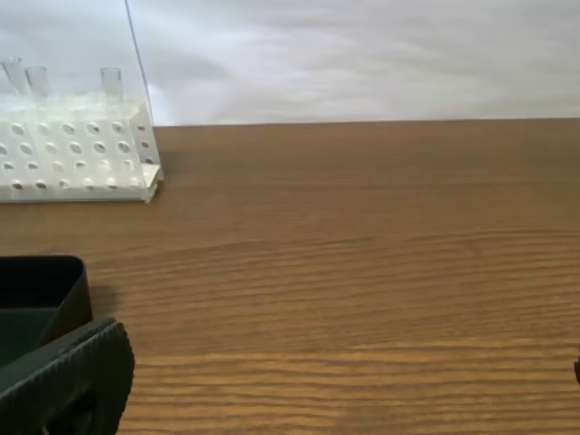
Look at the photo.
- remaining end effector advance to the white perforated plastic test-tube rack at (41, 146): 12.6 in
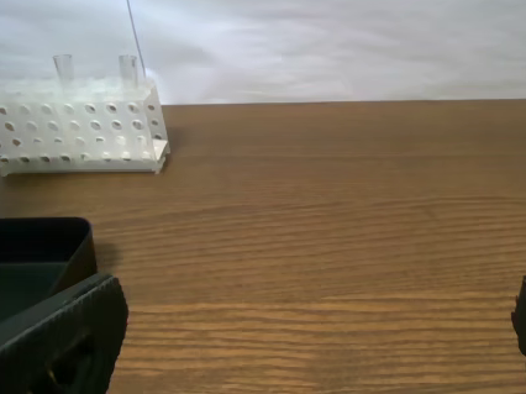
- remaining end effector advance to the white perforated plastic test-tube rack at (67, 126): 12.8 in
